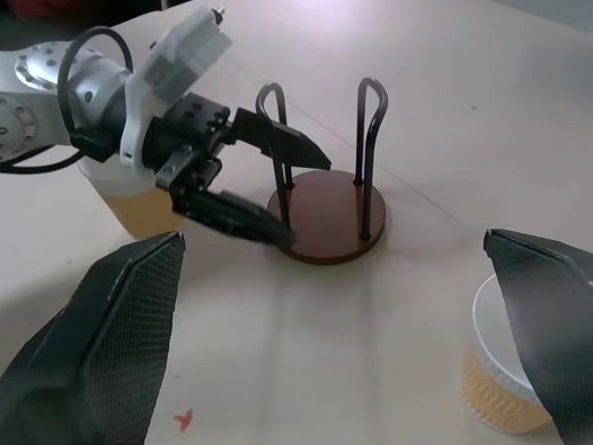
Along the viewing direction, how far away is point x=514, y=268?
90 mm

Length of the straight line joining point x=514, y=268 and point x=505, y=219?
319 mm

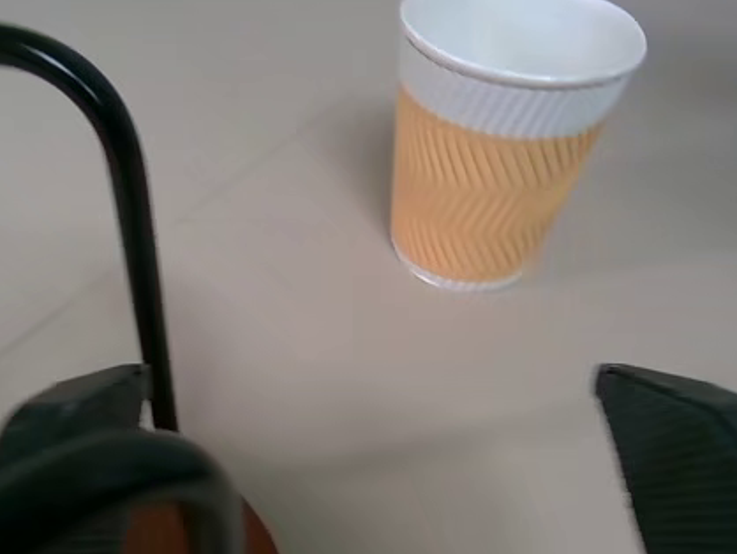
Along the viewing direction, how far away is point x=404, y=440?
211 mm

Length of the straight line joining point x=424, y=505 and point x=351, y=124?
196 mm

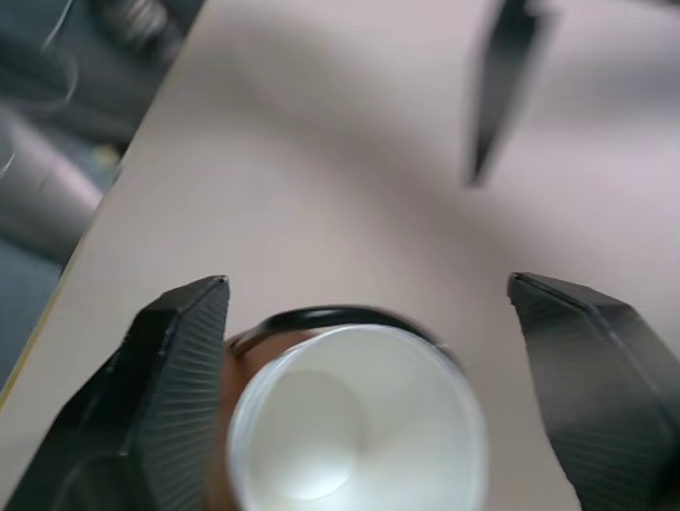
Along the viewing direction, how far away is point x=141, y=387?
63 mm

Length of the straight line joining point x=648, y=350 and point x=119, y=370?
70 mm

